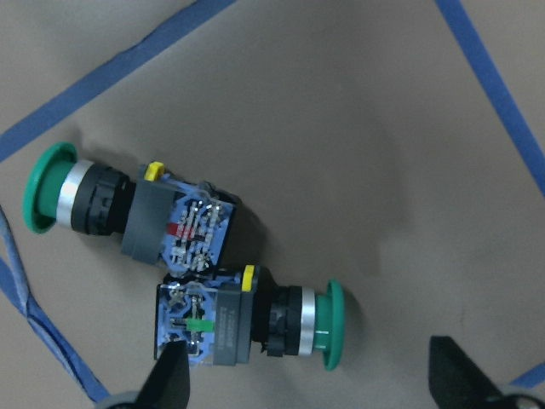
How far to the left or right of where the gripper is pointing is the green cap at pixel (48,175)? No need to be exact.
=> 4 in left.
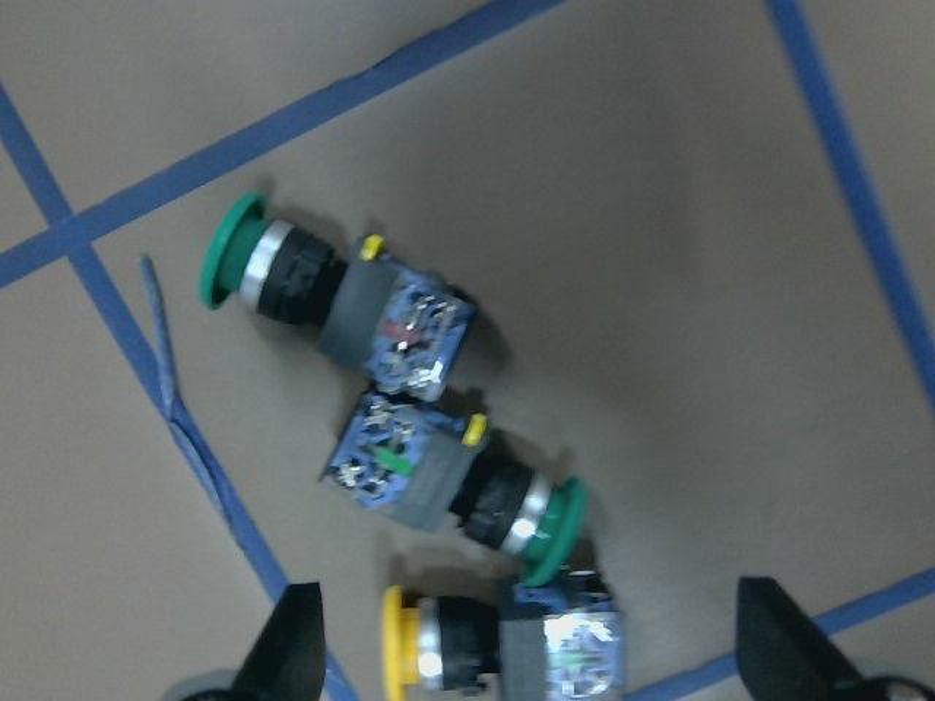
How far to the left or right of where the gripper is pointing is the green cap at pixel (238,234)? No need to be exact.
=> 3 in left.
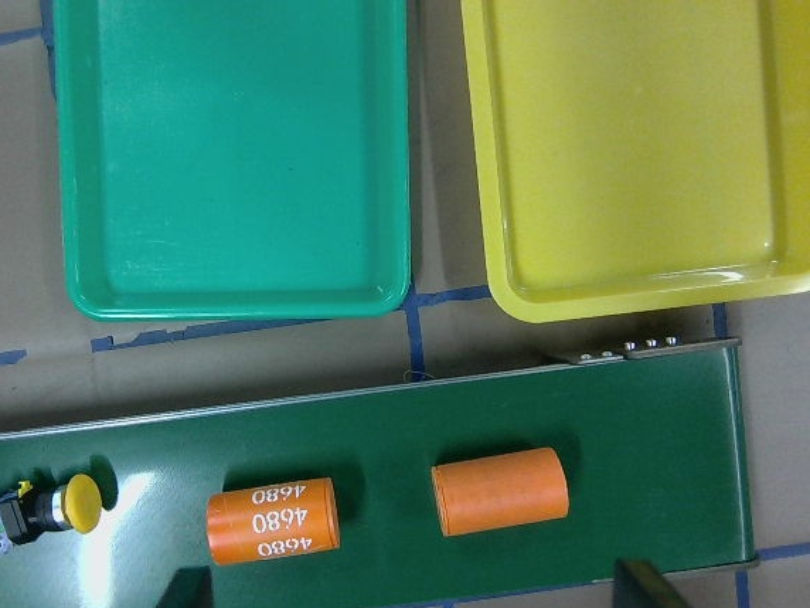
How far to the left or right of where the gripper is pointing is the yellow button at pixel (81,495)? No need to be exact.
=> 8 in left.
